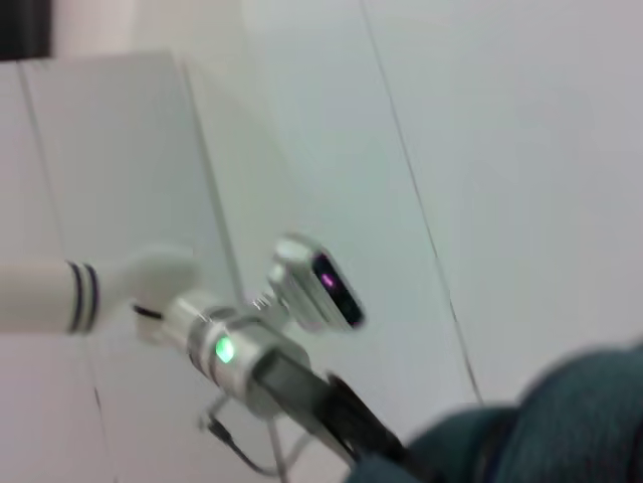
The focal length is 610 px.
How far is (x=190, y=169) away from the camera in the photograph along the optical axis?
1493mm

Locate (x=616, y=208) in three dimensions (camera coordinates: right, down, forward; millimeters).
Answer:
(244, -29, 521)

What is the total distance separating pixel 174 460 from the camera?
56.07 inches

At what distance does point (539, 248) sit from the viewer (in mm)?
605

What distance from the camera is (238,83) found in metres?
1.189

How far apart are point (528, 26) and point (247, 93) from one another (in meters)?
0.690

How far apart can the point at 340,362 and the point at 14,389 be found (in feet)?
2.625

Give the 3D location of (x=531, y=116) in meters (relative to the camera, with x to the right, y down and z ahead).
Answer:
(0.193, -0.120, 0.581)

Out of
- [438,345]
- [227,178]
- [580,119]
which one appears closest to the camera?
[580,119]

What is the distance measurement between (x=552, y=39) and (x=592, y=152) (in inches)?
4.21

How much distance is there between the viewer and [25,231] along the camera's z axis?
1421 millimetres

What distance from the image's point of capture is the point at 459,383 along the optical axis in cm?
76.3

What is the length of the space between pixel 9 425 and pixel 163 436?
334 mm

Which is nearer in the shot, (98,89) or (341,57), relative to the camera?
(341,57)

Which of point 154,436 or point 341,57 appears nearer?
point 341,57

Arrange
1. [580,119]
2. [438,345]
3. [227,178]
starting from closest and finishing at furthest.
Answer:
1. [580,119]
2. [438,345]
3. [227,178]

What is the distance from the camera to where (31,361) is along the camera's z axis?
1.381 m

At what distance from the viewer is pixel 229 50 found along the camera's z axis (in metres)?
1.193

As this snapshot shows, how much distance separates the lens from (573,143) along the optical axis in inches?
21.52

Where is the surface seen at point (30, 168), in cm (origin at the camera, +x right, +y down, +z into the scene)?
(-69.2, -17.4, 142.9)

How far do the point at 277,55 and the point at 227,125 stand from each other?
29.5 centimetres

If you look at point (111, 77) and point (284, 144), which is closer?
point (284, 144)

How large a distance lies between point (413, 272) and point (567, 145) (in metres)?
0.302
